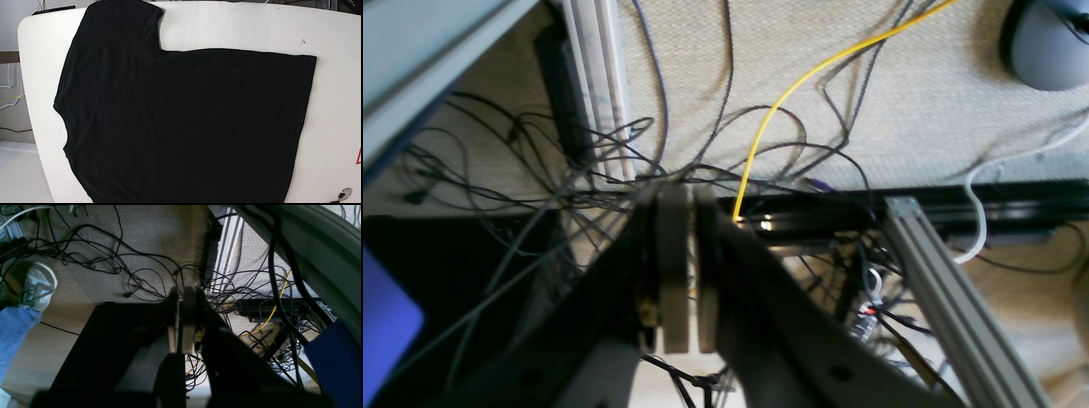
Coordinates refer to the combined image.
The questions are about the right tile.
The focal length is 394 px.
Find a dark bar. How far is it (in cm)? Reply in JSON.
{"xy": [944, 204], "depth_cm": 73.0}
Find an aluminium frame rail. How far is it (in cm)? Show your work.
Pixel: (951, 312)
Opposite edges: (952, 364), (1001, 331)
Size in pixels = √((1001 - 952)² + (364 - 331)²) = 59 px
True size ≈ 8.4 cm
Depth = focal length × true size / size in pixels = 394 × 8.4 / 59 = 56.1 cm
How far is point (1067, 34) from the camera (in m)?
0.531
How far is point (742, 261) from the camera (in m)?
0.084
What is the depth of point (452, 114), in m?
0.618
